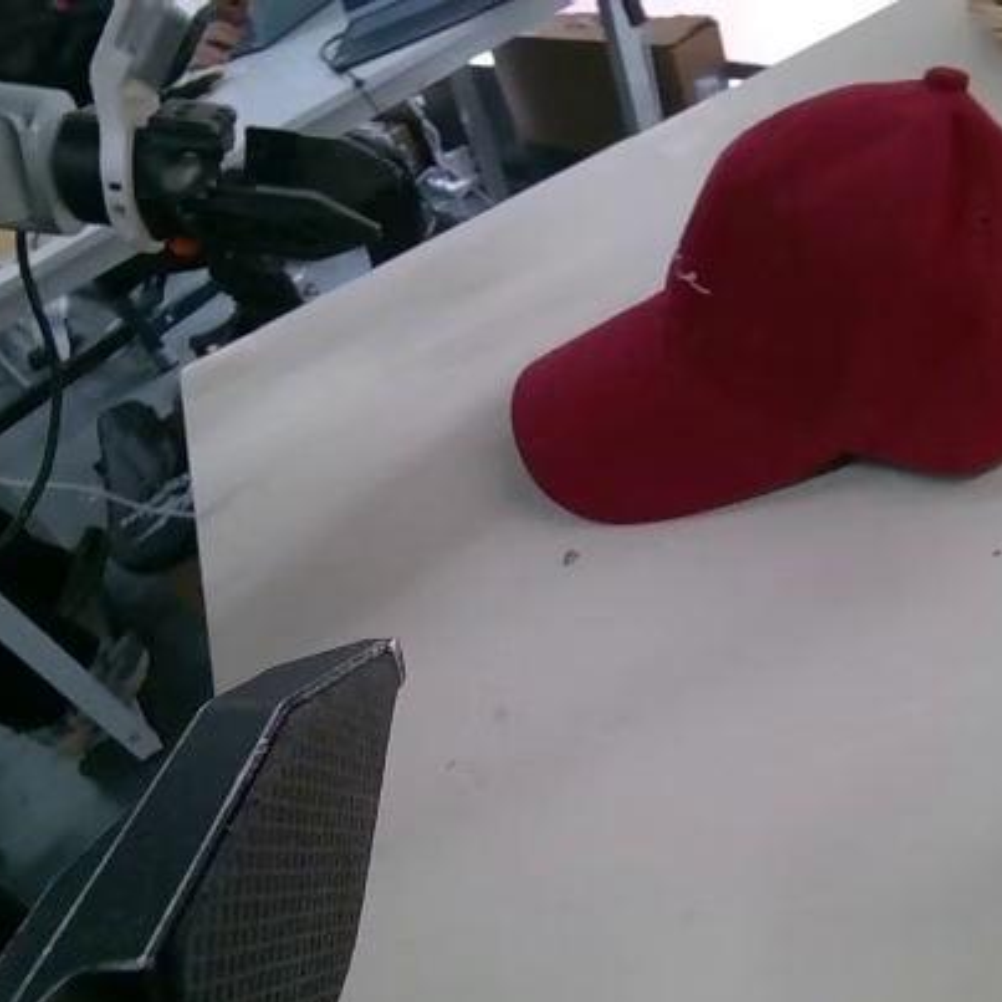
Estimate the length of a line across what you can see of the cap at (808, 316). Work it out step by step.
Real size ≈ 15.3 cm
Endpoints: (692, 211), (977, 471)
Size in pixels = sqrt((977 - 692)^2 + (471 - 211)^2) = 386 px
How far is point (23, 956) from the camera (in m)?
0.06
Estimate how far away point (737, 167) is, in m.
0.38
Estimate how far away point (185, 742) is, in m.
0.07
